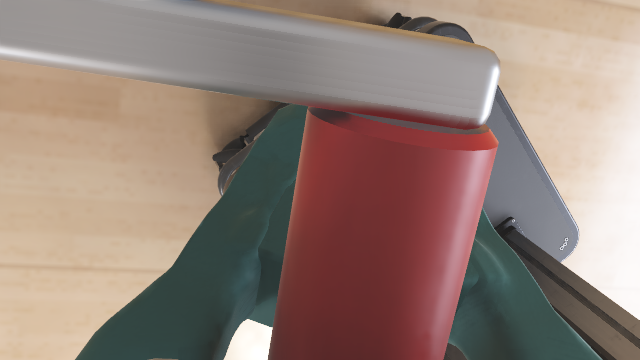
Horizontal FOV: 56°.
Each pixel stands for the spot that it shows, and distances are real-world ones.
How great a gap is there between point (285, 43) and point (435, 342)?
0.111 feet

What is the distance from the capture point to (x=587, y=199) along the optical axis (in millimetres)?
1241

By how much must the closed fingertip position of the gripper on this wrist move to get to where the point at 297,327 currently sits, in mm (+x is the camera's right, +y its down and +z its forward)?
(-8, 22, -60)

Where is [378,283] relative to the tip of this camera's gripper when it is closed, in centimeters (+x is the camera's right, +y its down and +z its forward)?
(0.0, 1.7, -6.5)

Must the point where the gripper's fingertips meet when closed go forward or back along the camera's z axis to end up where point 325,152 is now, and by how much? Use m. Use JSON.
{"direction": "back", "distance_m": 0.065}

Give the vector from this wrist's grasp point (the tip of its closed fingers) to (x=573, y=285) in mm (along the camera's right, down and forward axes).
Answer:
(309, 138, 629)

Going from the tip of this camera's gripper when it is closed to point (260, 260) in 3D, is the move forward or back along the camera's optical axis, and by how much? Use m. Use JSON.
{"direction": "back", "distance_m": 0.036}

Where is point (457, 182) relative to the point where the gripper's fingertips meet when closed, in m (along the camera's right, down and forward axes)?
(0.007, 0.007, -0.067)

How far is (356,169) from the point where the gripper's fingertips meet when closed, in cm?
6.7

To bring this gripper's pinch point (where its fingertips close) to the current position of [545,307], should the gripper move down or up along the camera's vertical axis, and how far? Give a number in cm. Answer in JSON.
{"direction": "down", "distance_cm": 2.5}

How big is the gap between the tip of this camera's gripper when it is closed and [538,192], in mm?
848

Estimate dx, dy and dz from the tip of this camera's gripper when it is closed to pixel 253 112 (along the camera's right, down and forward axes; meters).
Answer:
(-0.117, -0.107, 0.892)

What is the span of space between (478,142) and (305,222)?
0.02m

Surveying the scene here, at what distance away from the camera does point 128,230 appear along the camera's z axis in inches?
40.44

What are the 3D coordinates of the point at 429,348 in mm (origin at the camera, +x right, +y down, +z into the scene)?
(11, 17, 62)

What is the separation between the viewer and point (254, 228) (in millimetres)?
88

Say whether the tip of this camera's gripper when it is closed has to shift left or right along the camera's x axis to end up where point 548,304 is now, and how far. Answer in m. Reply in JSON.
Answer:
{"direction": "right", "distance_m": 0.028}

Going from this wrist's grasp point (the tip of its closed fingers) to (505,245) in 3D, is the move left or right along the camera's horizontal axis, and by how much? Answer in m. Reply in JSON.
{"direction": "right", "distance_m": 0.024}

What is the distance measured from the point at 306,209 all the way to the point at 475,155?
1.7cm

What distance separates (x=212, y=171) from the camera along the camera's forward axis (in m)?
1.03
